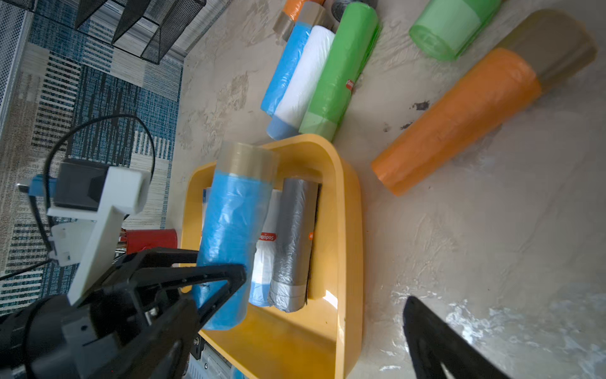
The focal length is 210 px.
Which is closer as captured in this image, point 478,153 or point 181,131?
point 478,153

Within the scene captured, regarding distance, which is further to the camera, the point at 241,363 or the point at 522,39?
the point at 241,363

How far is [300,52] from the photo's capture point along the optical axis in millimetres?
300

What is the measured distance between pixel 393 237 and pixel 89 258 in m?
0.252

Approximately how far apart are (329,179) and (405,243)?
11.4 cm

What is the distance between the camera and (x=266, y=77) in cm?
41.1

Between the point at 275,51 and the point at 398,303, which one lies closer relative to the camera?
the point at 398,303

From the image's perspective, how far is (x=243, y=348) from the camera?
0.276 meters

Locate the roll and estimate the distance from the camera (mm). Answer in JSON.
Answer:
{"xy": [232, 223], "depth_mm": 183}

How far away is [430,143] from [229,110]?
1.446 ft

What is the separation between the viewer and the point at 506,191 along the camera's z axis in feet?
0.557

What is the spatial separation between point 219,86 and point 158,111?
1.237ft

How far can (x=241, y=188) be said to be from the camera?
18.2cm

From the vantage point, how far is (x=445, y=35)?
17.7 centimetres

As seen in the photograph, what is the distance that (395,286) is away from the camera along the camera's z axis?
0.216 m

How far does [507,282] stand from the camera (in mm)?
164

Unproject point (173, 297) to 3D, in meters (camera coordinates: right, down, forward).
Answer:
(-0.097, 0.079, 0.164)

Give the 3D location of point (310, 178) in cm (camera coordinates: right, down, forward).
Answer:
(1.6, -1.3, 30.2)
